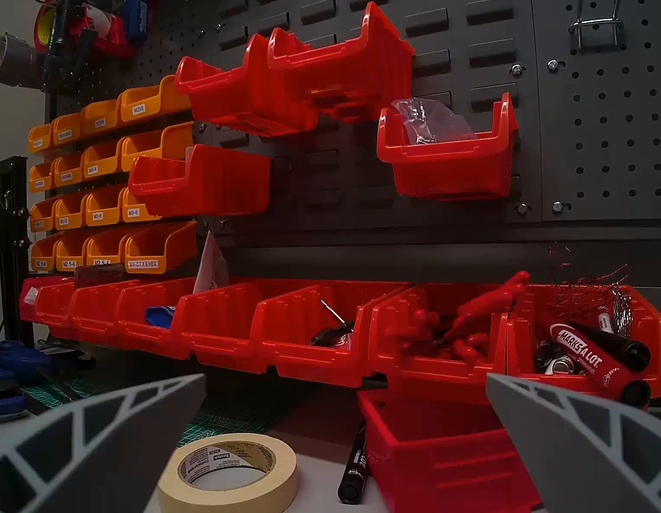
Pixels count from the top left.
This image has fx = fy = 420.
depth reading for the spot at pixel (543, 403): 0.081 m
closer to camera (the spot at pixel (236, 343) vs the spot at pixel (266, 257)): the spot at pixel (236, 343)
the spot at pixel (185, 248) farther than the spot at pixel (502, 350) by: 0.340 m
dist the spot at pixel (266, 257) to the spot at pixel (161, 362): 0.283 m
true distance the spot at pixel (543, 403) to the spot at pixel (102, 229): 0.762 m
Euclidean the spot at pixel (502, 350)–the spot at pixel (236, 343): 0.237 m
